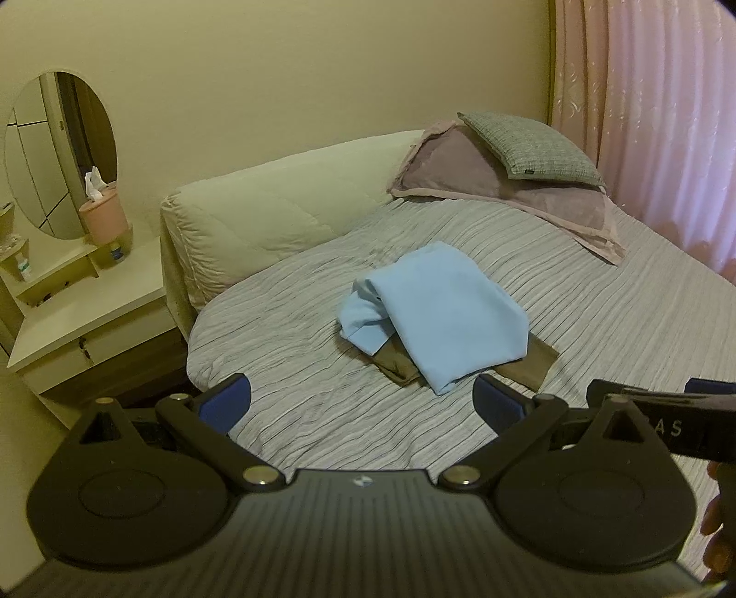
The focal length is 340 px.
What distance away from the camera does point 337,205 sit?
3.013 ft

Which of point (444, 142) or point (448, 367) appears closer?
point (448, 367)

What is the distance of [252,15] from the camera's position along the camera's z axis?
661 mm

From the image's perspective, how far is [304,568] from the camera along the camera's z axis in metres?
0.040

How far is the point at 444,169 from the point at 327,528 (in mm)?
962

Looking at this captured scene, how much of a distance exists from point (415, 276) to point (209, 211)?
0.555 meters

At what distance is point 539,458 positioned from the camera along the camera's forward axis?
0.202ft

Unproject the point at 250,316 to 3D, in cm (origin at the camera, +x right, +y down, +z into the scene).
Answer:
(-24.1, 3.3, 72.8)

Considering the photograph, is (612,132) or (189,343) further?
(612,132)

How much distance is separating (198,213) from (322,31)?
2.062ft

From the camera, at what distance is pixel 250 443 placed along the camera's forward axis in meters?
0.499

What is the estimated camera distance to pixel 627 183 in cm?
109.2

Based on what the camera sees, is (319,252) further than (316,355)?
Yes

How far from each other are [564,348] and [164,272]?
0.978m

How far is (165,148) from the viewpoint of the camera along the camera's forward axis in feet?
2.611

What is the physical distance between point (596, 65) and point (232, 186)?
138.9cm

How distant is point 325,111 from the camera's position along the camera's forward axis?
92.5 cm

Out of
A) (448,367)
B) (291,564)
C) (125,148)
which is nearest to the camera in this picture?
(291,564)

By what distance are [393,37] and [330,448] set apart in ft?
3.640

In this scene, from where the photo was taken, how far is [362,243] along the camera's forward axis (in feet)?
2.888

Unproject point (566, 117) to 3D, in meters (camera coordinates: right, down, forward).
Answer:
(0.883, -0.787, 1.132)

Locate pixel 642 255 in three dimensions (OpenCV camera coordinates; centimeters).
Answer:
(85.9, -14.1, 78.4)

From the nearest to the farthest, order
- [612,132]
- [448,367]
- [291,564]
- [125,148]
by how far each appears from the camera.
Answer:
[291,564]
[448,367]
[125,148]
[612,132]
